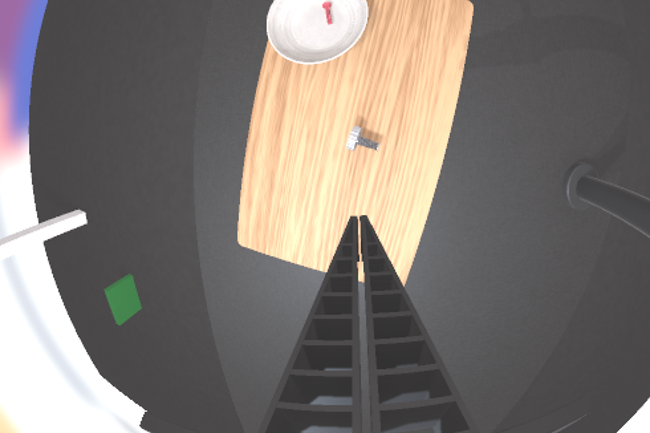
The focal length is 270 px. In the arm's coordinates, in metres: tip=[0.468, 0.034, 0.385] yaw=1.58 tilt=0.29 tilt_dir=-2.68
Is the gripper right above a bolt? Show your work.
Bolt: at (361, 141)
Going straight down, the gripper lands at: (380, 161)
Error right in the image ≈ -0.028 m
Error up in the image ≈ 0.034 m
Image right, in the arm's axes = (cos(yaw), sin(yaw)) = (cos(1.58), sin(1.58)) = (-0.009, 1.000)
Image up, in the arm's axes = (-sin(yaw), cos(yaw)) = (-1.000, -0.009)
Move = error right × image right + error up × image up = -0.028 × (-0.009, 1.000) + 0.034 × (-1.000, -0.009) = (-0.034, -0.028) m
New position = tip + move = (0.468, 0.034) + (-0.034, -0.028) = (0.434, 0.006) m
Length of the move = √((-0.034)² + (-0.028)²) = 0.044 m
Lined up (within 0.02 m)? 0.044 ≥ 0.02, so no
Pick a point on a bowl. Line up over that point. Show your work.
Bowl: at (308, 20)
Going straight down, the gripper lands at: (380, 161)
Error right in the image ≈ -0.114 m
Error up in the image ≈ 0.253 m
Image right, in the arm's axes = (cos(yaw), sin(yaw)) = (cos(1.58), sin(1.58)) = (-0.009, 1.000)
Image up, in the arm's axes = (-sin(yaw), cos(yaw)) = (-1.000, -0.009)
Move = error right × image right + error up × image up = -0.114 × (-0.009, 1.000) + 0.253 × (-1.000, -0.009) = (-0.252, -0.116) m
New position = tip + move = (0.468, 0.034) + (-0.252, -0.116) = (0.216, -0.082) m
Length of the move = √((-0.252)² + (-0.116)²) = 0.277 m
Lined up before moving (within 0.02 m)? 0.277 ≥ 0.02, so no
